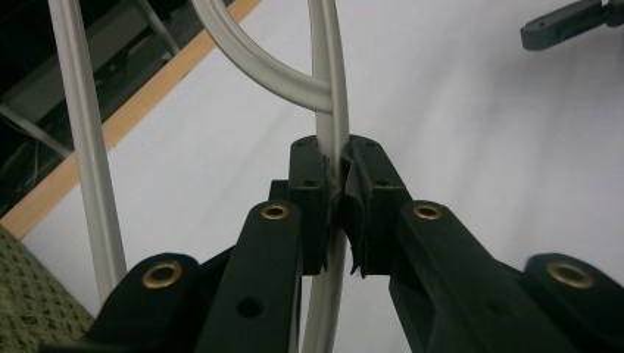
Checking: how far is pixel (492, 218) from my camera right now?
225 mm

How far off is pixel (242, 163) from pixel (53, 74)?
1576 mm

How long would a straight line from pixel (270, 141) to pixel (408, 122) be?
137 mm

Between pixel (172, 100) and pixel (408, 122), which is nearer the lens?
Pixel (408, 122)

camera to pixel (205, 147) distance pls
349 mm

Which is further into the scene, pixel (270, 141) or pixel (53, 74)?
Pixel (53, 74)

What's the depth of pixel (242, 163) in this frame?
319 mm

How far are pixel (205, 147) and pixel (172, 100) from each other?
120 mm

